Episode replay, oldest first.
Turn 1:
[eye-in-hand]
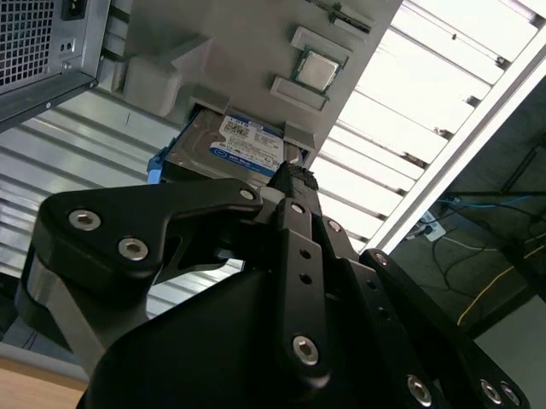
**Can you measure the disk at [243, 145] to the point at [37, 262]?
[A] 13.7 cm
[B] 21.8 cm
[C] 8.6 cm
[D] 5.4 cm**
B

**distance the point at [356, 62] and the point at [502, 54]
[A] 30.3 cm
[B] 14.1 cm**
B

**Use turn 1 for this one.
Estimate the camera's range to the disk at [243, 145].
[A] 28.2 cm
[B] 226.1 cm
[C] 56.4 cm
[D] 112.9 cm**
A

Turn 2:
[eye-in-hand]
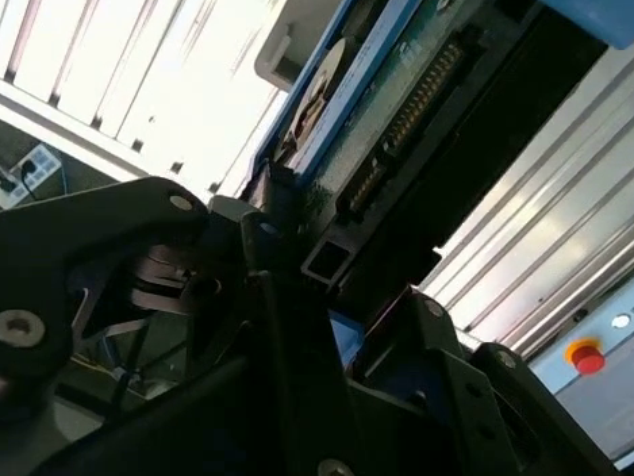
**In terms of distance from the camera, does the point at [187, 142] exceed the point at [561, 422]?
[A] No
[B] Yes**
B

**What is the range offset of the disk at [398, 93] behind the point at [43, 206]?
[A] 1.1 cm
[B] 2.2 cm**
B

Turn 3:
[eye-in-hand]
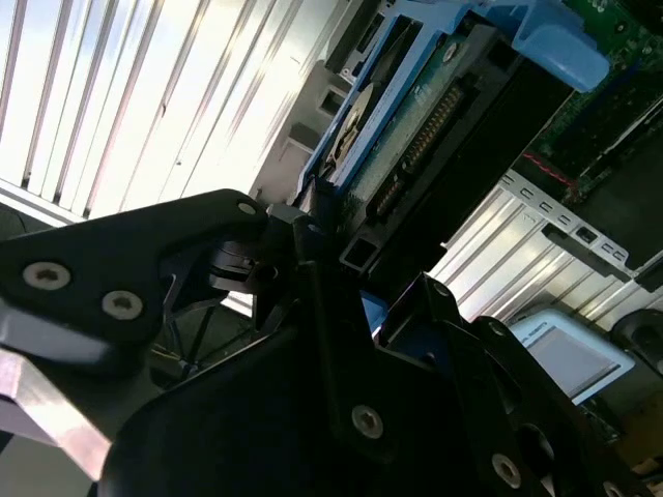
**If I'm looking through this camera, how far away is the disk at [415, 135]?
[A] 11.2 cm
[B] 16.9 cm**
A

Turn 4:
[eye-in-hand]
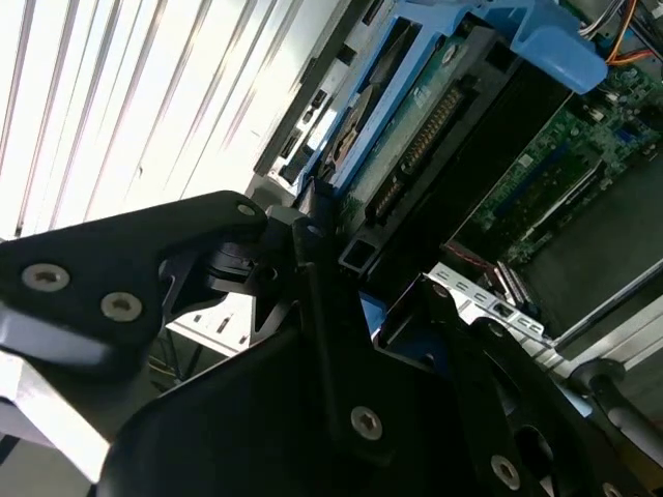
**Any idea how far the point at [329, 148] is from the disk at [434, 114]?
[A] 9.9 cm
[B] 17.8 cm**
A

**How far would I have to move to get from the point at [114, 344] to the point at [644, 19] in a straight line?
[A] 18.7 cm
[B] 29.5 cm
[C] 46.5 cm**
C

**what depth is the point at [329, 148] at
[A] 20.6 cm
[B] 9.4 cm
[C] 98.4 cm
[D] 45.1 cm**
A

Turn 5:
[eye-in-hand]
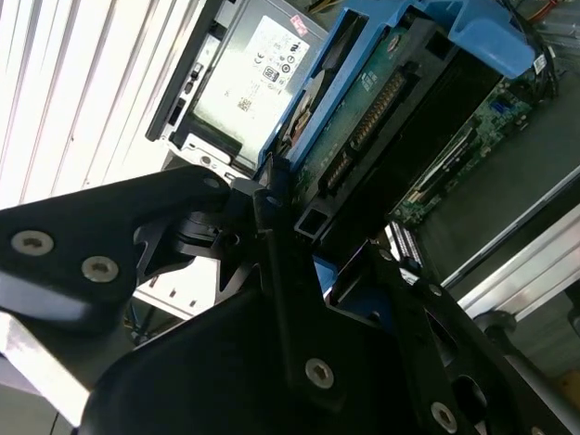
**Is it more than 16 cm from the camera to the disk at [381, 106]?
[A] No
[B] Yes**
A

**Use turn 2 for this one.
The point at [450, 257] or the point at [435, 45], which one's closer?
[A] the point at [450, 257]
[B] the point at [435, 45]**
B

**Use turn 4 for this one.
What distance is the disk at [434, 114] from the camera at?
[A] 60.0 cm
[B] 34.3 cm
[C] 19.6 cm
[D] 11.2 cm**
D

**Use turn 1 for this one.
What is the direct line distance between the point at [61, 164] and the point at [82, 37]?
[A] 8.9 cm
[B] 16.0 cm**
B

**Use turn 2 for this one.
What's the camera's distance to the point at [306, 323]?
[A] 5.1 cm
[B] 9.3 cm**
B

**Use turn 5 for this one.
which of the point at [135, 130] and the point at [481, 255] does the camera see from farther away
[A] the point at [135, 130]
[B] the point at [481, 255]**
A

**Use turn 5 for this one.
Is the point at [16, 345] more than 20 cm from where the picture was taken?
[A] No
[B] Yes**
A

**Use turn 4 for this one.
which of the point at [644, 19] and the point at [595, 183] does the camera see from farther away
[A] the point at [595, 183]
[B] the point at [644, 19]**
A

